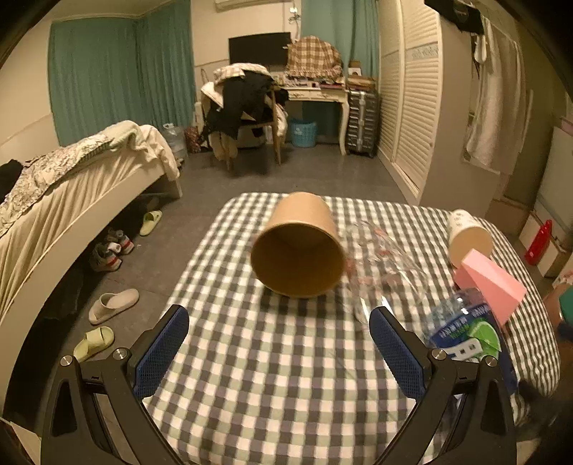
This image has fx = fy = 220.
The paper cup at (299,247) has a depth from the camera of 0.27 m.
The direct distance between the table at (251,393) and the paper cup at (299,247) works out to 0.18 m.
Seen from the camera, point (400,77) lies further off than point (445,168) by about 0.26 m.
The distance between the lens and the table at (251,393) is 0.15 m.
